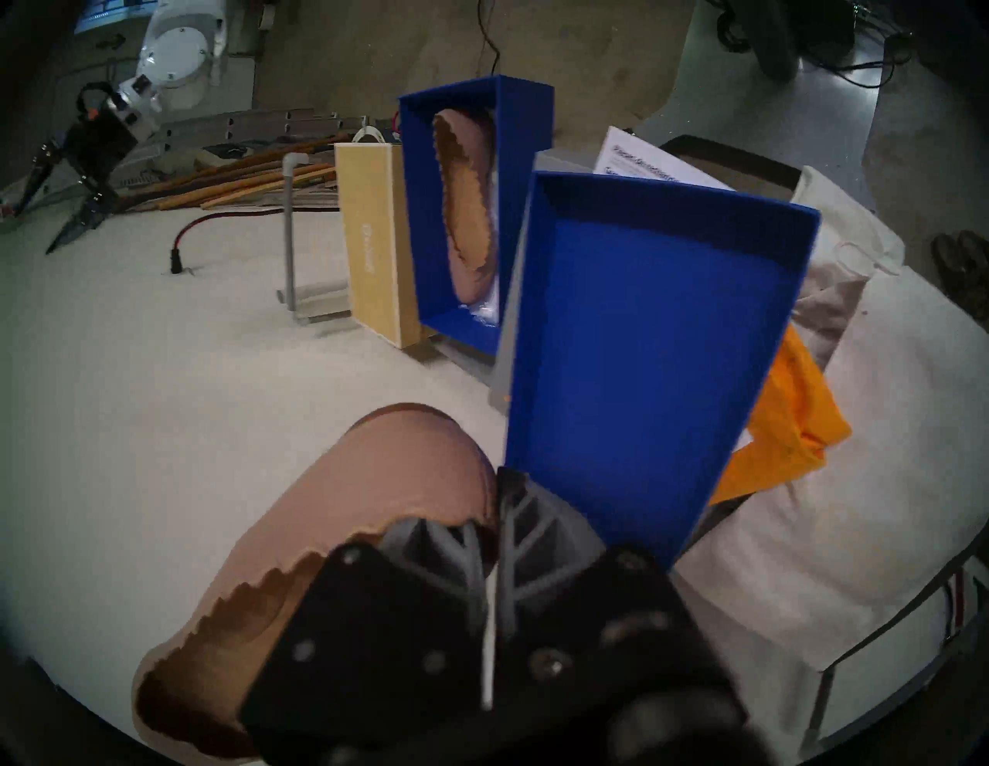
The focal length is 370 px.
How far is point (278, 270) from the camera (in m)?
0.905
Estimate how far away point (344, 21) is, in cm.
189.2
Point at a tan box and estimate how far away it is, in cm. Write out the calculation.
Position in the image: (369, 168)
Edge pixels: (364, 143), (393, 343)
Apparent size = sqrt((393 - 364)^2 + (343 - 143)^2) = 202 px
Actual size ≈ 28.0 cm
Distance = focal length * actual size / apparent size = 370 * 28.0 / 202 = 51.3 cm
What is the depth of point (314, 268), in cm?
95.4
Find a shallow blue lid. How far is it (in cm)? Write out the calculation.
Position in the image: (661, 288)
Edge pixels: (516, 342), (758, 391)
Apparent size = sqrt((758 - 516)^2 + (391 - 342)^2) = 247 px
Actual size ≈ 17.5 cm
Distance = focal length * actual size / apparent size = 370 * 17.5 / 247 = 26.2 cm
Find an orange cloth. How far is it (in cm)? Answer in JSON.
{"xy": [794, 421], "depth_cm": 20.2}
